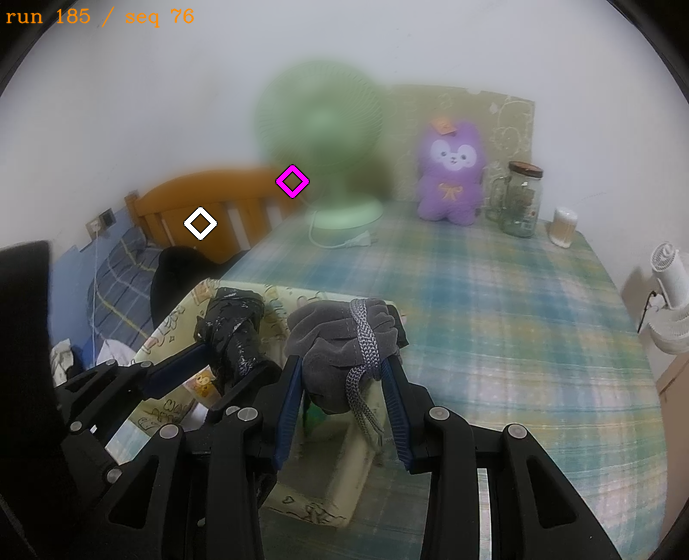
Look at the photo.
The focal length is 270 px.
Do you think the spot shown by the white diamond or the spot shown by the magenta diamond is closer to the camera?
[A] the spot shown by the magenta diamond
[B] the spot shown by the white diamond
[A]
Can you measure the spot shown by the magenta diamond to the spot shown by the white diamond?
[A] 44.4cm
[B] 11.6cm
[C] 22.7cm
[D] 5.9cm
[A]
